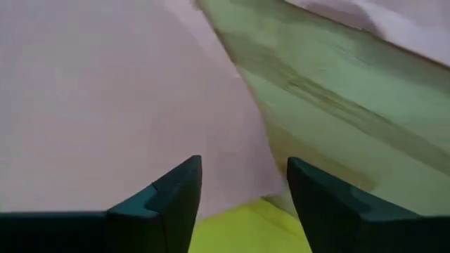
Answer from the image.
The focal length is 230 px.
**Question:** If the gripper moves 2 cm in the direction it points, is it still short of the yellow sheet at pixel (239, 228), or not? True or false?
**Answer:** false

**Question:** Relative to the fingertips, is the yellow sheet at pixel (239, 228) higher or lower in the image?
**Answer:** The yellow sheet at pixel (239, 228) is lower in the image.

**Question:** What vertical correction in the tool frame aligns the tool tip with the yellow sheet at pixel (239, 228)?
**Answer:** About 4.7 cm down.

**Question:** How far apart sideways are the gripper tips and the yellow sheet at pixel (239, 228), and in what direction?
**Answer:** 0.2 cm to the left, roughly.

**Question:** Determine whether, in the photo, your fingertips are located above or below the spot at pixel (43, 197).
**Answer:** The fingertips appear above the spot at pixel (43, 197) in the photo.

